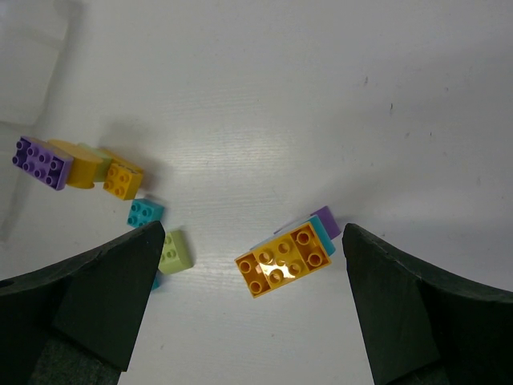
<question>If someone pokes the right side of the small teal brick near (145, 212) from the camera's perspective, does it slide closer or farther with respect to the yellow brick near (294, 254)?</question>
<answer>Farther.</answer>
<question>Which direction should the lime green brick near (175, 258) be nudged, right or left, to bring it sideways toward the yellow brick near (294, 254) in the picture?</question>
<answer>Right.</answer>
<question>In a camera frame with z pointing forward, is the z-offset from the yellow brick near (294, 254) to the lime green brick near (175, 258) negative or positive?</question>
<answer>Positive.</answer>
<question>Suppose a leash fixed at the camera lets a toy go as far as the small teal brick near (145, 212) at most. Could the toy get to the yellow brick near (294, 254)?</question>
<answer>Yes.</answer>
